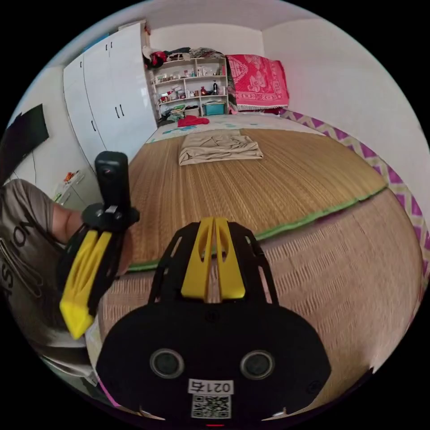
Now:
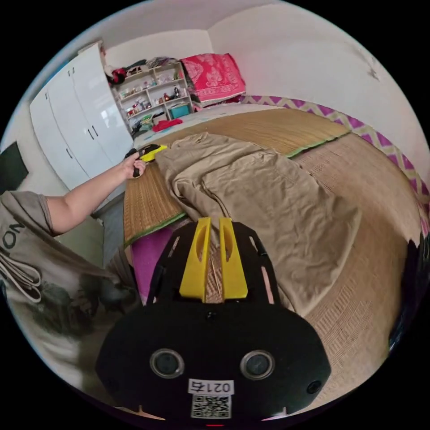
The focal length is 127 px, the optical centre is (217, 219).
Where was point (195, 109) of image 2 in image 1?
[230, 110]
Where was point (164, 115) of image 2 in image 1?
[196, 109]
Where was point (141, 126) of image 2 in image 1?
[170, 115]
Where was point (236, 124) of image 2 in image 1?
[262, 141]
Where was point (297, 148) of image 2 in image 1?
[328, 204]
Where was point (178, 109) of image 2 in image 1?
[213, 107]
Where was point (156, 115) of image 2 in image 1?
[188, 107]
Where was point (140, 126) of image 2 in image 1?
[169, 115]
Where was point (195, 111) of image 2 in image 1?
[230, 113]
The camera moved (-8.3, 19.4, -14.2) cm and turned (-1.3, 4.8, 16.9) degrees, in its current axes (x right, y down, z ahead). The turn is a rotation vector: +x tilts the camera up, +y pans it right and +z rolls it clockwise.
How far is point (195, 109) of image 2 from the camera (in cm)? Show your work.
Same point in image 1: (230, 110)
Lens distortion: too large to triangulate
Depth ≈ 194.1 cm
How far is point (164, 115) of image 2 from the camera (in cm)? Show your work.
Same point in image 1: (196, 109)
Lens distortion: too large to triangulate
Depth ≈ 191.0 cm
